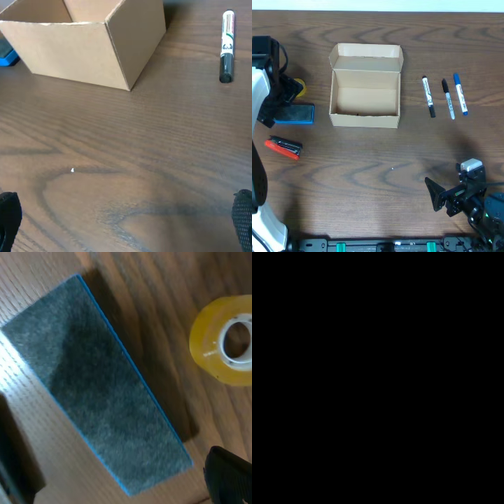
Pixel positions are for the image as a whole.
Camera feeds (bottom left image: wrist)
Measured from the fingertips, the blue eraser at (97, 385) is 5 cm away.
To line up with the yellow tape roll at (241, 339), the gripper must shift right.
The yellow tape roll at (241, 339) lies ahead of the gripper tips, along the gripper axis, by 8 cm.
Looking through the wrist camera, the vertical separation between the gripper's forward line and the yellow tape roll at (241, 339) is 3 cm up.
